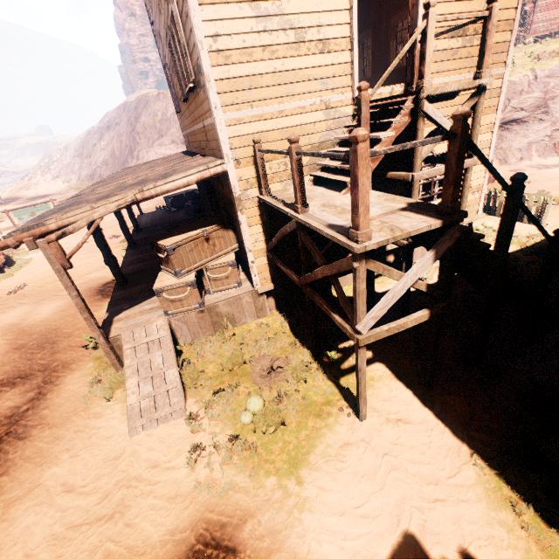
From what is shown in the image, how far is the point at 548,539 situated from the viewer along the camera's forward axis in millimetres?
3289

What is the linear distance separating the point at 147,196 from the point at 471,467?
7194 millimetres

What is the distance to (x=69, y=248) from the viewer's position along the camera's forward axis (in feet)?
57.3

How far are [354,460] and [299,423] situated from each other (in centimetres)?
108

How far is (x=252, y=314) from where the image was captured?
779cm

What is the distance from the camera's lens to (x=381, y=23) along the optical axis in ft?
34.9

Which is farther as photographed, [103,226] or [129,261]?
[103,226]

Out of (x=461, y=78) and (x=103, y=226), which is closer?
(x=461, y=78)

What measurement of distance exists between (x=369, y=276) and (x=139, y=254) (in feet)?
31.1

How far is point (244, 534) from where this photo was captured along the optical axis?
12.4 feet

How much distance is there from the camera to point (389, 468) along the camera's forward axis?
13.8 feet

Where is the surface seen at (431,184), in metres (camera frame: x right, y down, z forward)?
(4.38, -2.72, 8.02)

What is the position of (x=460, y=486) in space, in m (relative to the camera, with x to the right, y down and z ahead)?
(2.52, 2.87, 3.88)

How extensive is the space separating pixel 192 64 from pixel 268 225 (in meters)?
3.81

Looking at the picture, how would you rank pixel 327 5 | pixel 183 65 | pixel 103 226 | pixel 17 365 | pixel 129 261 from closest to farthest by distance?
pixel 327 5, pixel 183 65, pixel 17 365, pixel 129 261, pixel 103 226

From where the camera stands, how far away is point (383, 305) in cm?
375

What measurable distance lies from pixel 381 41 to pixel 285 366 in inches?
500

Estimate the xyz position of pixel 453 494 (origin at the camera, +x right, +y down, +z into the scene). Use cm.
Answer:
(237, 292, 380)

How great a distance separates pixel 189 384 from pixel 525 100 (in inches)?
999

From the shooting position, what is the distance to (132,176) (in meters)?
9.10

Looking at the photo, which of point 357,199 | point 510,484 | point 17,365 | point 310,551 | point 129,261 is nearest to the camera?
point 357,199

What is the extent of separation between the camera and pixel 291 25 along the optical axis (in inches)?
212

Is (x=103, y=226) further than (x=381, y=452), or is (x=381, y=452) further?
(x=103, y=226)
